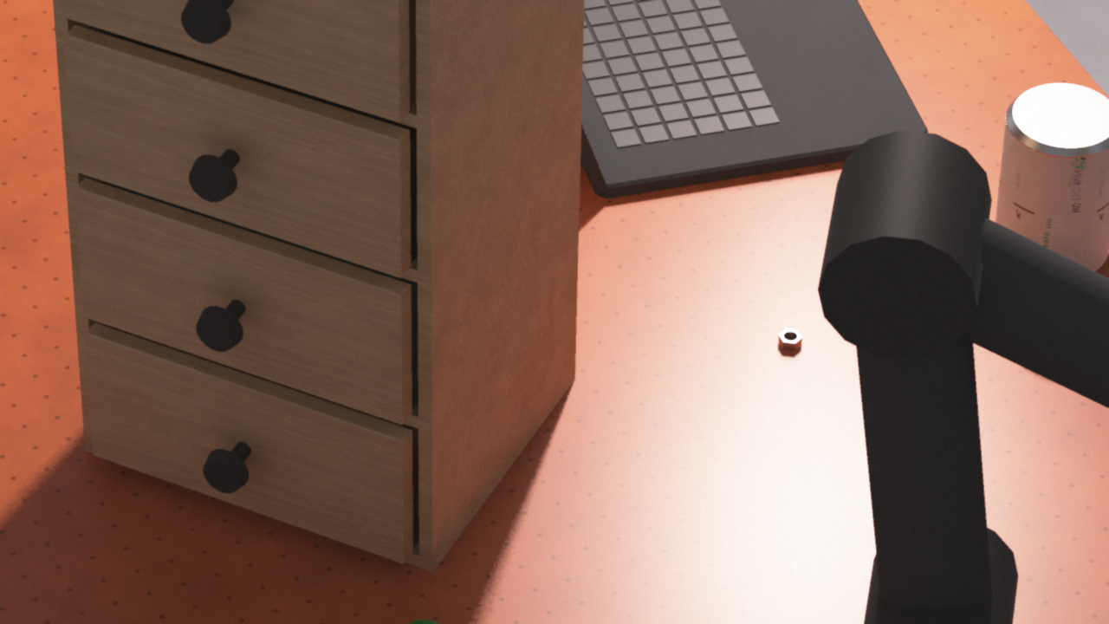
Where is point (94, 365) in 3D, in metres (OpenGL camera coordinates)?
(-0.272, -0.032, -2.636)

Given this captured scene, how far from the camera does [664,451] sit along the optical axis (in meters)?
2.711

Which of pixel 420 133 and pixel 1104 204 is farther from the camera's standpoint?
pixel 1104 204

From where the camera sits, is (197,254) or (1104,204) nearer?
(197,254)

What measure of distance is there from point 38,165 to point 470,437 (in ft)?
1.466

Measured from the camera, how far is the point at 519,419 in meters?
2.688

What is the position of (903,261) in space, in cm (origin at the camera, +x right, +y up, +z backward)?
(16.8, 2.4, -215.4)

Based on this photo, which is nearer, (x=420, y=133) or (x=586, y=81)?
(x=420, y=133)

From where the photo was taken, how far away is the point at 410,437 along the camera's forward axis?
256.4cm

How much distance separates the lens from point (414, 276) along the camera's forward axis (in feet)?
8.162

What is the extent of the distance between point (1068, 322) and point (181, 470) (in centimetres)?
65.9

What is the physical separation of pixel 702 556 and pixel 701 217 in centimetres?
31.8

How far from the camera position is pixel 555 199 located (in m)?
2.630

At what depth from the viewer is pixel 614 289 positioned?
9.278ft

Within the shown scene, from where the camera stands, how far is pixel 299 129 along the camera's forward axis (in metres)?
2.442

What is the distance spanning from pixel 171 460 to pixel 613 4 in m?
0.554

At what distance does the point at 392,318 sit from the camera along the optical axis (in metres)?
2.498
